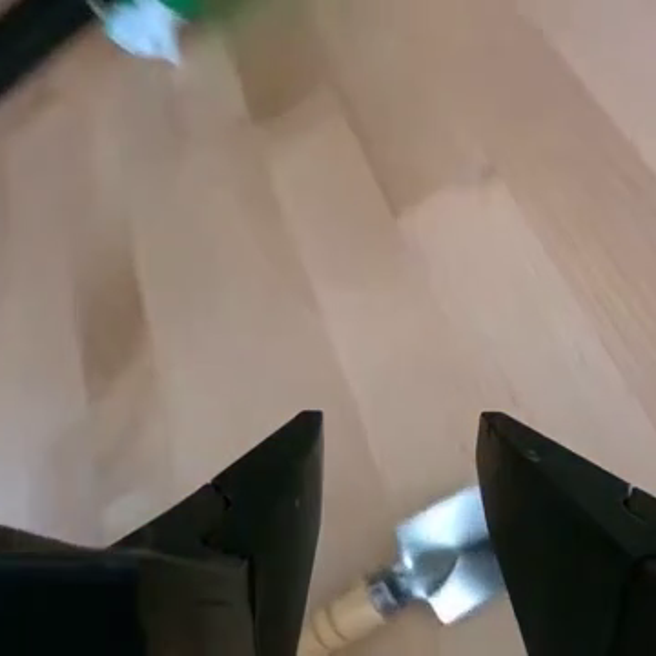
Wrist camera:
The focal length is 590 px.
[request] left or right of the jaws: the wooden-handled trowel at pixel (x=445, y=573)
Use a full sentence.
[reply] The lateral correction needed for the wooden-handled trowel at pixel (x=445, y=573) is to the right.
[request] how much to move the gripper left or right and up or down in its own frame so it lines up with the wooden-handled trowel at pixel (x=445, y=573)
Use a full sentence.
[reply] Move the gripper 2.4 cm to the right and 9.1 cm down.
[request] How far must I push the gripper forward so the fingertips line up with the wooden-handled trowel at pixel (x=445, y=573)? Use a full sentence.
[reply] The approach depth from the fingertips to the wooden-handled trowel at pixel (x=445, y=573) is about 6.5 cm.
